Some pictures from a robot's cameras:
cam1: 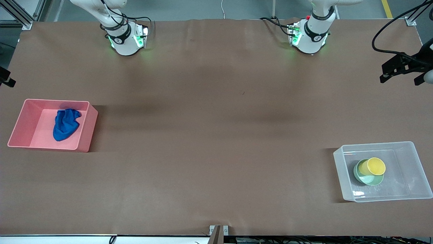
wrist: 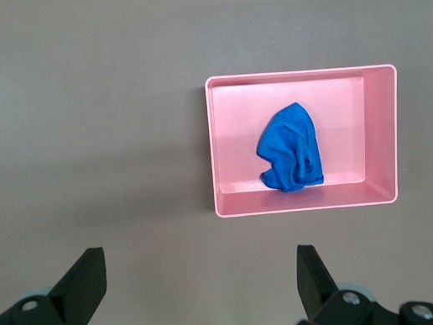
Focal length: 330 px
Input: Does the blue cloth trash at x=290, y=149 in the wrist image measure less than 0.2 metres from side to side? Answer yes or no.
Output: yes
